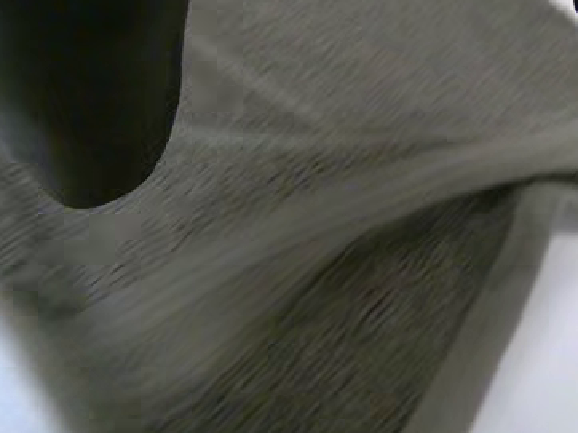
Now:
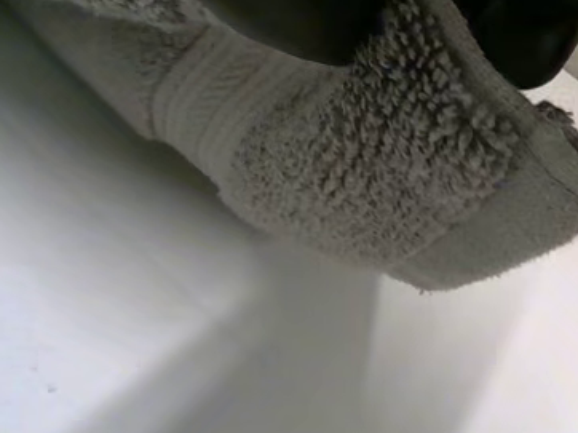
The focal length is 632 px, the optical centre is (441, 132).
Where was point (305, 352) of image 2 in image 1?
out of view
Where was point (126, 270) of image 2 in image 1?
[503, 424]
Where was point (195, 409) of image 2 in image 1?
out of view
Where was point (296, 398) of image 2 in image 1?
out of view
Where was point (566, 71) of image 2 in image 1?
out of view
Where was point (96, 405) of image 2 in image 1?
out of view
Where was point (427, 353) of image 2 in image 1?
out of view
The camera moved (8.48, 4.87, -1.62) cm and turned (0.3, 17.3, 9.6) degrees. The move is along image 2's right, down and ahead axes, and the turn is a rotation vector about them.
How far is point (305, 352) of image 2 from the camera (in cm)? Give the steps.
Same point in image 1: out of view, so can't triangulate
Estimated depth ~ 23.4 cm
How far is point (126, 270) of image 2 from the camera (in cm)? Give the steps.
Same point in image 1: (503, 424)
Lens distortion: small
Without the rotation = (503, 424) rotated by (-0.3, -17.3, -9.6) degrees = (360, 431)
Disparity in x = 360 - 126 = 234 px
Pixels from centre = 360 - 441 = -81 px
Depth = (focal length * move right - pixels from centre * move ahead) / disparity = (632 * 8.48 - (-81) * (-1.62)) / 234 = (5359.36 - 131.22) / 234 = 5228.14 / 234 = 22.3 cm
